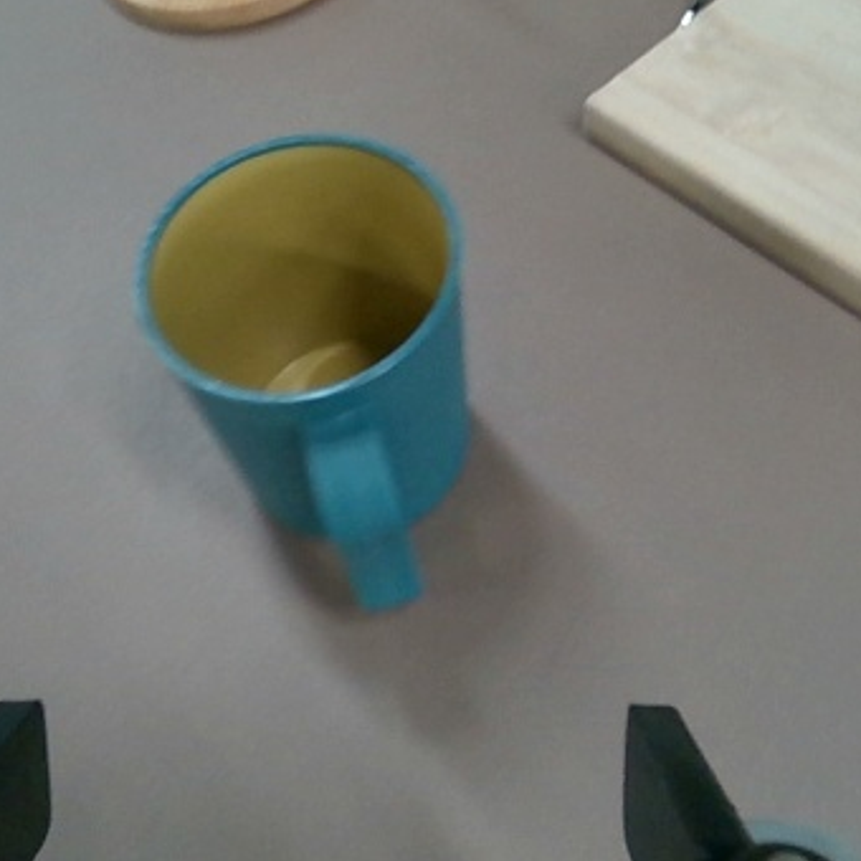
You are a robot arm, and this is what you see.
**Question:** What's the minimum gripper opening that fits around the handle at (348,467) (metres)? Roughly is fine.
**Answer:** Approx. 0.02 m

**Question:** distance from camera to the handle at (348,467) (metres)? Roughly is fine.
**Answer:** Approx. 0.23 m

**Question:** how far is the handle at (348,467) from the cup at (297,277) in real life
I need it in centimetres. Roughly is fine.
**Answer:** Approx. 10 cm

